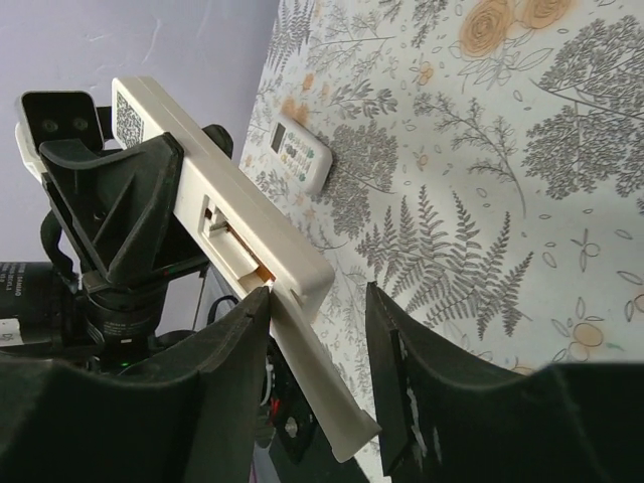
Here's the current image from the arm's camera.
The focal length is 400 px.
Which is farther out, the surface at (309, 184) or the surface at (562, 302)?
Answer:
The surface at (309, 184) is further away.
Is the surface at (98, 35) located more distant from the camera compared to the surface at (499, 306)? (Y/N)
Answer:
Y.
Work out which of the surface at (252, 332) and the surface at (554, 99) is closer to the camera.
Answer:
The surface at (252, 332), it seems.
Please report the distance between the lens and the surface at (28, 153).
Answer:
It's roughly 25.4cm from the lens.
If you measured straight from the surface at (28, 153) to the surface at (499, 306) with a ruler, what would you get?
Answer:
About 31.1cm apart.
